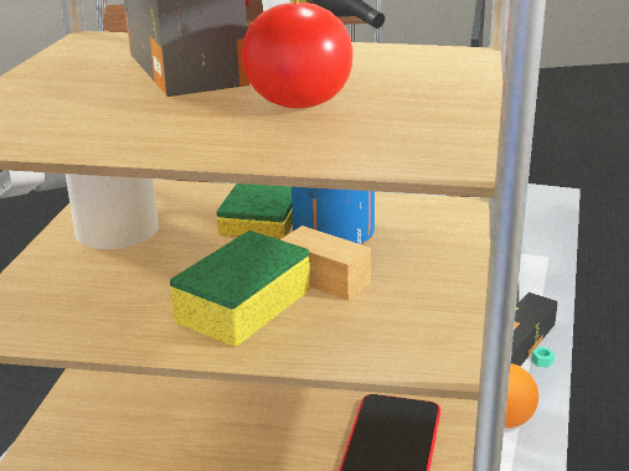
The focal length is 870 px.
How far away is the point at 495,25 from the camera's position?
764 millimetres

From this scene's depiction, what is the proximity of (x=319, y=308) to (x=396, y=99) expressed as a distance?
6.82 inches

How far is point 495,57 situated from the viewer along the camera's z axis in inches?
29.68

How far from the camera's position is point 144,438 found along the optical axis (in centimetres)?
78.9

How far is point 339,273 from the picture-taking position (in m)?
0.687

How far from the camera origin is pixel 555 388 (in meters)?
1.084

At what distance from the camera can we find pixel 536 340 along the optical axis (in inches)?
45.31

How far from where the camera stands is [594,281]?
99.89 inches

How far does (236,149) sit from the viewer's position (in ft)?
1.886

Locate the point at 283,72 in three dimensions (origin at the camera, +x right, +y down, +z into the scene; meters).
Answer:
(-0.021, -0.113, 0.600)

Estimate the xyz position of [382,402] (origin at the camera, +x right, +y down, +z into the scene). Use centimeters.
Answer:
(6.3, 15.4, 80.8)

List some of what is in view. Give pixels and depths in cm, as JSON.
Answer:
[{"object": "box", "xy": [185, 26], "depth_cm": 65.0}, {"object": "block", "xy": [334, 262], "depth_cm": 68.5}]
